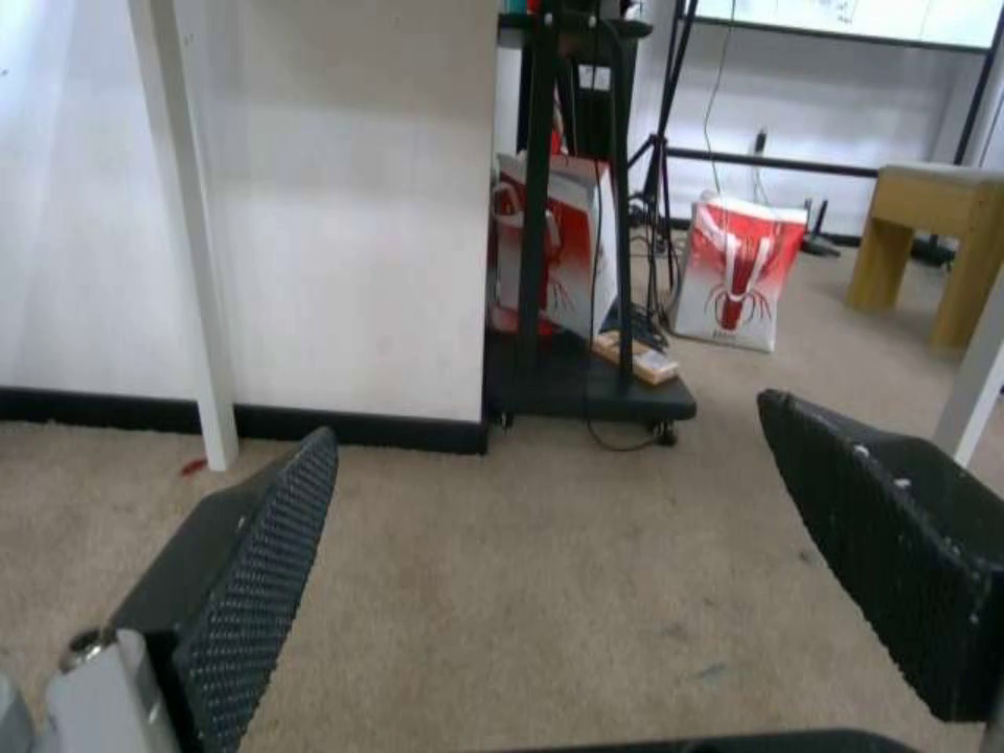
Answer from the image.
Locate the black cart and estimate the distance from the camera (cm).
(585, 387), 98.9cm
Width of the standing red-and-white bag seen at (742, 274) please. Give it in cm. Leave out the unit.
27.4
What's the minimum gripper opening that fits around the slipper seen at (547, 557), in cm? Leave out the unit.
No slipper visible.
